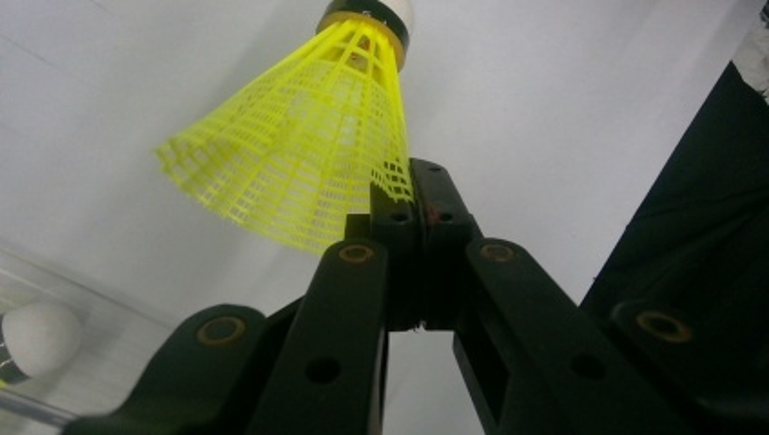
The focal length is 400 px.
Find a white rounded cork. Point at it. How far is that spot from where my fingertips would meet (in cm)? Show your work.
Where the fingertips would meet: at (402, 200), depth ≈ 10.8 cm
White rounded cork: at (37, 338), depth ≈ 14.2 cm
Ahead = object depth − fingertip depth = 14.2 − 10.8 = 3.4 cm
Right of the fingertips ≈ -13.1 cm
Down from the fingertips ≈ 4.8 cm
Total distance = √(ahead² + right² + down²) = √(3.4² + (-13.1)² + 4.8²) = 14.4 cm
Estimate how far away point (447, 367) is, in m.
0.216
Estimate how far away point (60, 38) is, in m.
0.156
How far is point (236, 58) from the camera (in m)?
0.172
